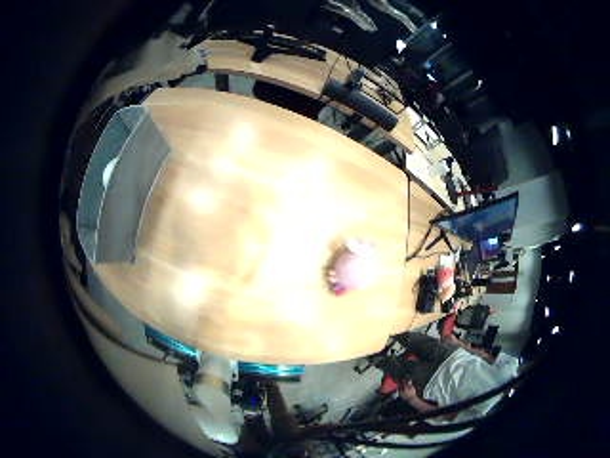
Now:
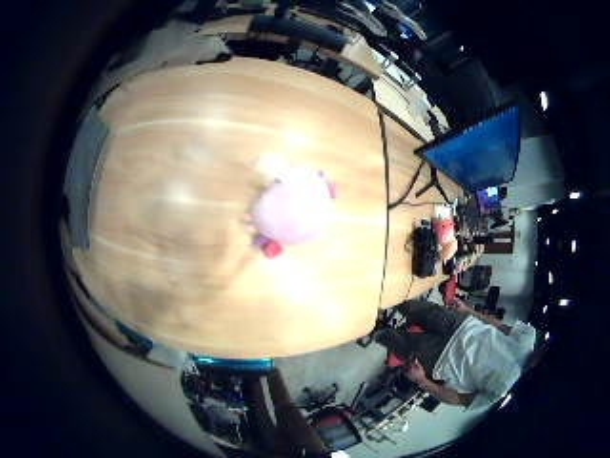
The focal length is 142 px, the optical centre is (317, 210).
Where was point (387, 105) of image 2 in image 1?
[414, 171]
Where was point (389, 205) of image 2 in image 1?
[407, 258]
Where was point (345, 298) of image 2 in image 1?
[371, 323]
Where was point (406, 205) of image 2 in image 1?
[418, 257]
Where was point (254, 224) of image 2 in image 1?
[336, 277]
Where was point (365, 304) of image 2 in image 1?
[381, 328]
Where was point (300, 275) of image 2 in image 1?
[348, 307]
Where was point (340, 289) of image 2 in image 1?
[369, 317]
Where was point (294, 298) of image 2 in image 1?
[341, 321]
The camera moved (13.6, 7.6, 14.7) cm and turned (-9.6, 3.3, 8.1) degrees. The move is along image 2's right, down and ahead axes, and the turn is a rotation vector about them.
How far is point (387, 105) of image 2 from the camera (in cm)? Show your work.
Same point in image 1: (414, 171)
Lens distortion: too large to triangulate
Estimated depth ~ 51.8 cm
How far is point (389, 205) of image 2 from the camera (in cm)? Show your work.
Same point in image 1: (407, 258)
Lens distortion: too large to triangulate
Estimated depth ~ 43.5 cm
